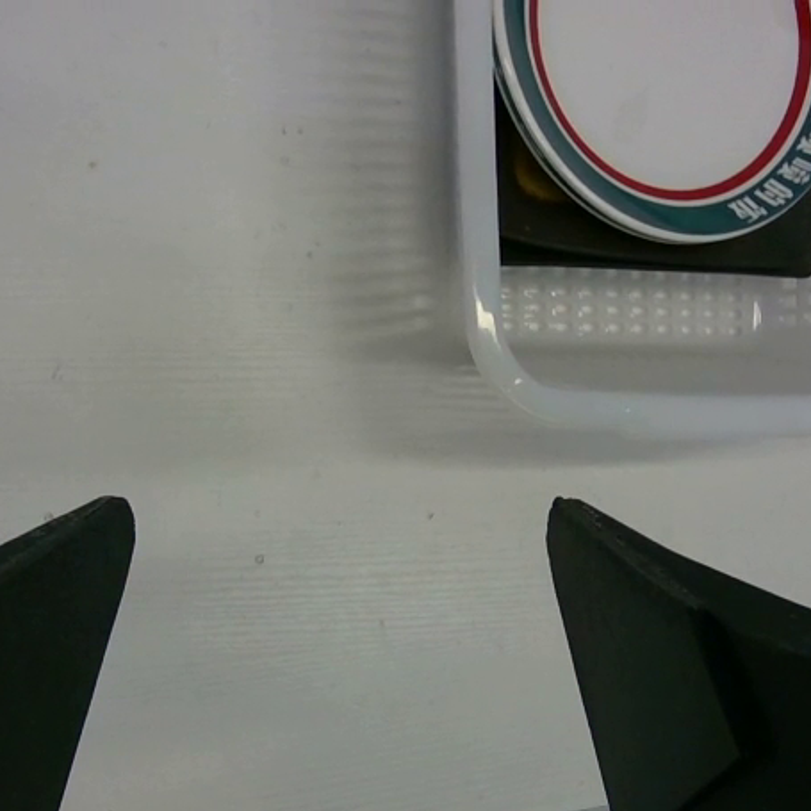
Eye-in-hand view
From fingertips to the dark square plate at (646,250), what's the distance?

24.7 cm

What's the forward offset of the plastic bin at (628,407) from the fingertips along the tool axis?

8.6 cm

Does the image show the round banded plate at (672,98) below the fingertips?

no

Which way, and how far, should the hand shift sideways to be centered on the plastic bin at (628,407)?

10.2 cm to the right

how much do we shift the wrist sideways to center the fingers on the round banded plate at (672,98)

15.0 cm to the right

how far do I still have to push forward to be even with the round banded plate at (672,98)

24.5 cm

